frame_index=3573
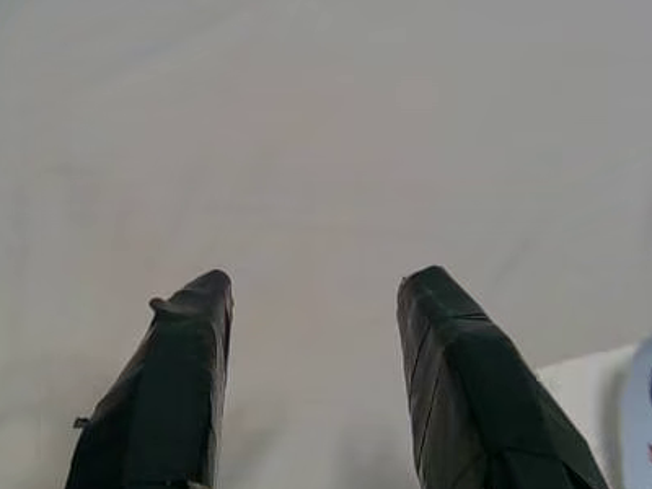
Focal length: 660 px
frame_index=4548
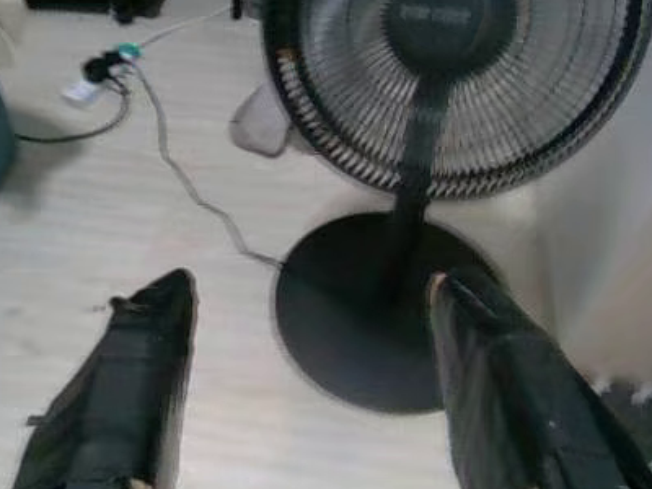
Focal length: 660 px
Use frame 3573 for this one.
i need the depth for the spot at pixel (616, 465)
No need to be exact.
The distance between the lens and the spot at pixel (616, 465) is 30 centimetres.

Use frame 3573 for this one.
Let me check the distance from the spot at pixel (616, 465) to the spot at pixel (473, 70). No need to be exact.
The straight-line distance between the spot at pixel (616, 465) and the spot at pixel (473, 70) is 26 centimetres.

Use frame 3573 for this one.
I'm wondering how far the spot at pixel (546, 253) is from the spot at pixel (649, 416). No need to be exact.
The Euclidean distance from the spot at pixel (649, 416) to the spot at pixel (546, 253) measures 10 centimetres.

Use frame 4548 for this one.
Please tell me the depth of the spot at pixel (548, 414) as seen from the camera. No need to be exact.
The camera depth at the spot at pixel (548, 414) is 7 centimetres.

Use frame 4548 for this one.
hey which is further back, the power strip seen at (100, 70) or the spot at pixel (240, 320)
From the camera's viewpoint, the farther of the power strip seen at (100, 70) and the spot at pixel (240, 320) is the power strip seen at (100, 70).

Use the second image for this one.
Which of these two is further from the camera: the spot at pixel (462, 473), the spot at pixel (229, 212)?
Seen from the camera, of the spot at pixel (462, 473) and the spot at pixel (229, 212) the further one is the spot at pixel (229, 212).

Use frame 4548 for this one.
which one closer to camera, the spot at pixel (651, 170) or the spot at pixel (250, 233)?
When the spot at pixel (651, 170) and the spot at pixel (250, 233) are compared by distance to the camera, the closer is the spot at pixel (651, 170).

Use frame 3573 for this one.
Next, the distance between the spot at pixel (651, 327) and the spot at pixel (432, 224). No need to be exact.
As the crow flies, the spot at pixel (651, 327) to the spot at pixel (432, 224) is 12 centimetres.

